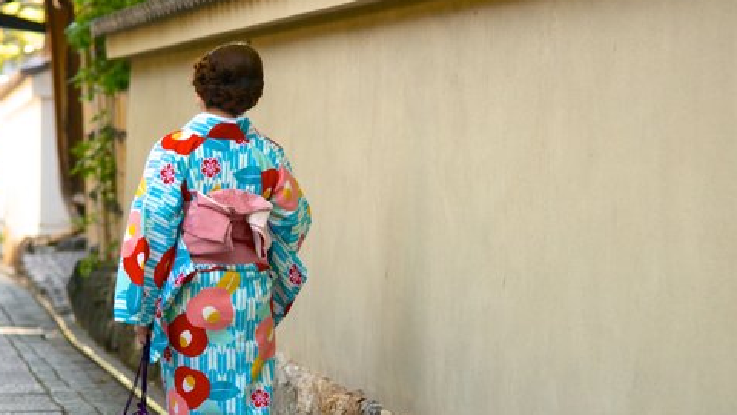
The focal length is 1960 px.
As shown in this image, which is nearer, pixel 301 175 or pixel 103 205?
pixel 301 175

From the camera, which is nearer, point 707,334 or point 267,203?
point 707,334

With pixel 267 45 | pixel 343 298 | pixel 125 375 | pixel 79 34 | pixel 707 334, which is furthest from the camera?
pixel 79 34

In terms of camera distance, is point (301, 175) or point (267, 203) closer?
point (267, 203)

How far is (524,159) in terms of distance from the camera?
19.9 ft

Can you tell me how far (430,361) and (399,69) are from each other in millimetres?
1168

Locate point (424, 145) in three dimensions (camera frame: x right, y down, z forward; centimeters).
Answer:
(20, -23, 720)

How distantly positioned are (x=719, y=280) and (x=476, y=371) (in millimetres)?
2050

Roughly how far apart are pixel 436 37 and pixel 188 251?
117 cm

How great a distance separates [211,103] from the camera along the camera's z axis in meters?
7.03

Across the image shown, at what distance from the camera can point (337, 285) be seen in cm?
853

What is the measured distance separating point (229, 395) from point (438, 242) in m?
0.93

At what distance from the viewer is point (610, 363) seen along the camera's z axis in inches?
210

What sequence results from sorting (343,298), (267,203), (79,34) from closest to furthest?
(267,203)
(343,298)
(79,34)

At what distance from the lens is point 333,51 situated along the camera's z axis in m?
8.58

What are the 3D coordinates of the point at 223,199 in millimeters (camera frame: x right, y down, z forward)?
(-510, -30, 6902)

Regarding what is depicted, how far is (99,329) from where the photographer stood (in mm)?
14747

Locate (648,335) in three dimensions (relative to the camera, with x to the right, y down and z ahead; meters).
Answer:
(0.71, 0.33, 5.04)

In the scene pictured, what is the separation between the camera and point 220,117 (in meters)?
7.02

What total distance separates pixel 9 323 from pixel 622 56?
40.2ft

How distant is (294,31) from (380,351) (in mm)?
2142

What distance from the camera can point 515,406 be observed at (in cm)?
614

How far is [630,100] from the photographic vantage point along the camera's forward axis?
17.0 feet
